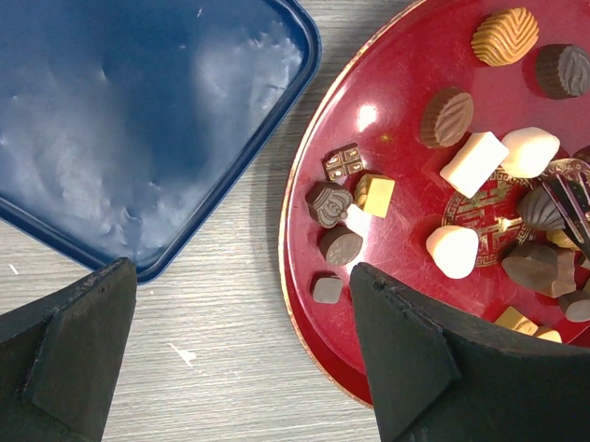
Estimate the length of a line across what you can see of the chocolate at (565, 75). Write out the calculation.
Real size ≈ 3.0 cm
Edge pixels: (565, 45), (565, 98)
Size in pixels = 98 - 45 = 53 px
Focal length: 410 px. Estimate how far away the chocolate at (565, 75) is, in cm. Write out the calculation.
Depth = focal length · real size / size in pixels = 410 · 3.0 / 53 = 23.2 cm
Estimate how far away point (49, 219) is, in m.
0.23
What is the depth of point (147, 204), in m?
0.24
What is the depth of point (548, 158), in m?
0.24
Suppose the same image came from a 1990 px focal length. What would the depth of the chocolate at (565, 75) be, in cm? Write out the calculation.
Depth = focal length · real size / size in pixels = 1990 · 3.0 / 53 = 112.6 cm
